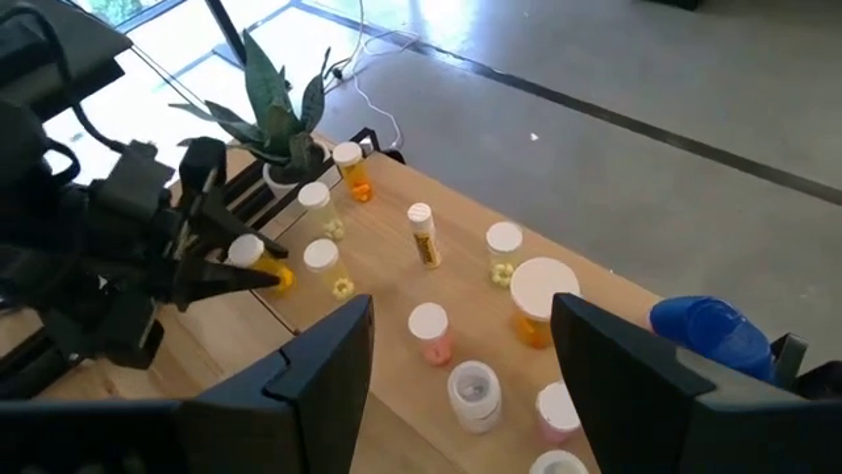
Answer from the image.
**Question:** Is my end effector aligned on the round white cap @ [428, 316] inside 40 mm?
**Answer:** no

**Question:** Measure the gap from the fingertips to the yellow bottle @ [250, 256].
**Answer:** 288 mm

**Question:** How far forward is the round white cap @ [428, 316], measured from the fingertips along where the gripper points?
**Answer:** 156 mm

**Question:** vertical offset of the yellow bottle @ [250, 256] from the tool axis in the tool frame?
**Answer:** down: 81 mm

